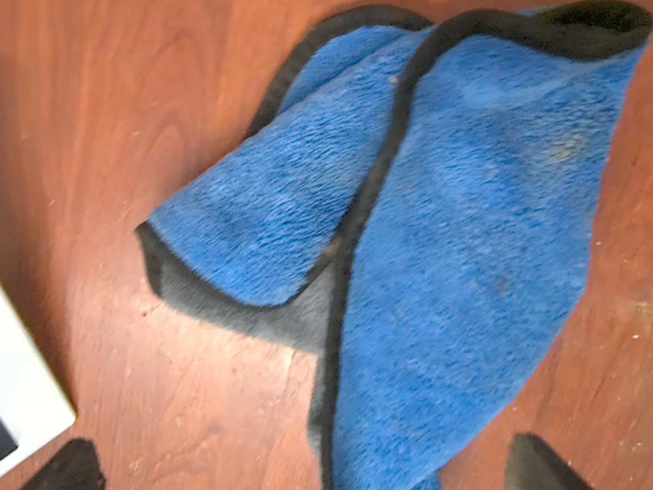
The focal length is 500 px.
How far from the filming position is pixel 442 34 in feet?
0.551

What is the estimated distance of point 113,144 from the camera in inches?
9.12

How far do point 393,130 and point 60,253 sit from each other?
0.178 meters

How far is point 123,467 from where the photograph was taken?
11.08 inches

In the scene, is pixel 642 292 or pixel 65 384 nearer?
pixel 642 292

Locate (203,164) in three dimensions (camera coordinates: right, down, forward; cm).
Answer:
(-5.7, -3.6, 22.9)

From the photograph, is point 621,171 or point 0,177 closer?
point 621,171

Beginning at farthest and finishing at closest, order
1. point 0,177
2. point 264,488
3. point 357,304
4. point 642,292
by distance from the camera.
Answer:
point 264,488, point 0,177, point 642,292, point 357,304

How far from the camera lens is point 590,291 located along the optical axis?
223 mm

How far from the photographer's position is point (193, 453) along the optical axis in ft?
0.894

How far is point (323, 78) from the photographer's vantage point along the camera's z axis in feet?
0.672

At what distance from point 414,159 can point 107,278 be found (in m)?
0.164

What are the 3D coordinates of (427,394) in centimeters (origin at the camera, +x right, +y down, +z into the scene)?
(3.8, 5.2, 20.1)

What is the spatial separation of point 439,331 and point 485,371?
2.2 centimetres

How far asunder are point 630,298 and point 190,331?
201mm

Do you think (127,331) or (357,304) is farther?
(127,331)

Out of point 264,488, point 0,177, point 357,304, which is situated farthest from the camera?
point 264,488

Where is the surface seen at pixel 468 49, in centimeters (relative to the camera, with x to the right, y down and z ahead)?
(4.8, -6.3, 16.7)

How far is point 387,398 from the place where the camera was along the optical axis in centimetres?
20.4

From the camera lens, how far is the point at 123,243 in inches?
9.67

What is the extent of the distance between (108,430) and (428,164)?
0.216m

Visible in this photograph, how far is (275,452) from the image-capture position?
265mm

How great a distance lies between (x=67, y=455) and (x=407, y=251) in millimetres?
128
